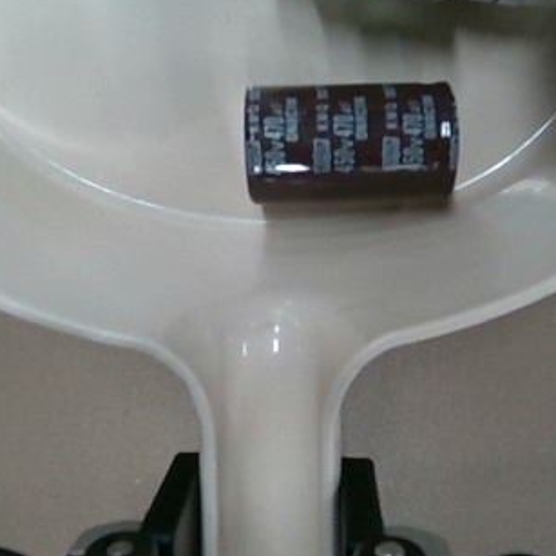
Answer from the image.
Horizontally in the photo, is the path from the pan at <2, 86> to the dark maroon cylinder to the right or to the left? right
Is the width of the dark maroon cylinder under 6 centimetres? yes
